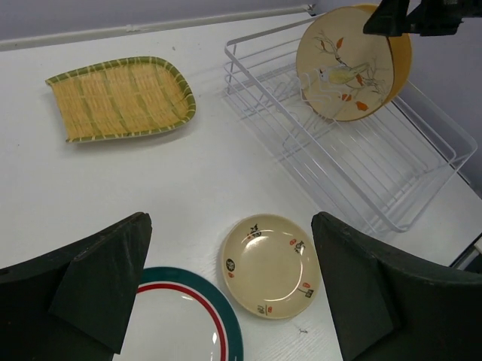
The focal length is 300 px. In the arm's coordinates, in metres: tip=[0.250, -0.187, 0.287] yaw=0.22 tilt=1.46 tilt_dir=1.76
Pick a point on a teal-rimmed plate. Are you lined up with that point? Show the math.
Teal-rimmed plate: pixel (181, 323)
Going straight down, the gripper lands at: (184, 308)
Error right in the image ≈ -0.003 m
Error up in the image ≈ -0.018 m
Image right, in the arm's axes = (cos(yaw), sin(yaw)) = (cos(0.22), sin(0.22)) = (0.976, 0.218)
Image up, in the arm's axes = (-sin(yaw), cos(yaw)) = (-0.218, 0.976)
Move = error right × image right + error up × image up = -0.003 × (0.976, 0.218) + (-0.018) × (-0.218, 0.976) = (0.001, -0.018) m
New position = tip + move = (0.250, -0.187) + (0.001, -0.018) = (0.251, -0.205) m
Length of the move = √(0.001² + (-0.018)²) = 0.018 m
Lined up (within 0.02 m)? 0.018 < 0.02, so yes
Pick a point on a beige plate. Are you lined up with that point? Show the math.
Beige plate: pixel (271, 265)
Going straight down, the gripper lands at: (184, 308)
Error right in the image ≈ 0.121 m
Error up in the image ≈ 0.063 m
Image right, in the arm's axes = (cos(yaw), sin(yaw)) = (cos(0.22), sin(0.22)) = (0.976, 0.218)
Image up, in the arm's axes = (-sin(yaw), cos(yaw)) = (-0.218, 0.976)
Move = error right × image right + error up × image up = 0.121 × (0.976, 0.218) + 0.063 × (-0.218, 0.976) = (0.104, 0.088) m
New position = tip + move = (0.250, -0.187) + (0.104, 0.088) = (0.354, -0.099) m
Length of the move = √(0.104² + 0.088²) = 0.136 m
Lined up (within 0.02 m)? 0.136 ≥ 0.02, so no
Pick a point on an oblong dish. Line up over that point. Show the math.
Oblong dish: pixel (120, 98)
Going straight down, the gripper lands at: (184, 308)
Error right in the image ≈ -0.140 m
Error up in the image ≈ 0.324 m
Image right, in the arm's axes = (cos(yaw), sin(yaw)) = (cos(0.22), sin(0.22)) = (0.976, 0.218)
Image up, in the arm's axes = (-sin(yaw), cos(yaw)) = (-0.218, 0.976)
Move = error right × image right + error up × image up = -0.140 × (0.976, 0.218) + 0.324 × (-0.218, 0.976) = (-0.207, 0.286) m
New position = tip + move = (0.250, -0.187) + (-0.207, 0.286) = (0.043, 0.099) m
Length of the move = √((-0.207)² + 0.286²) = 0.353 m
Lined up before the move (within 0.02 m)? 0.353 ≥ 0.02, so no
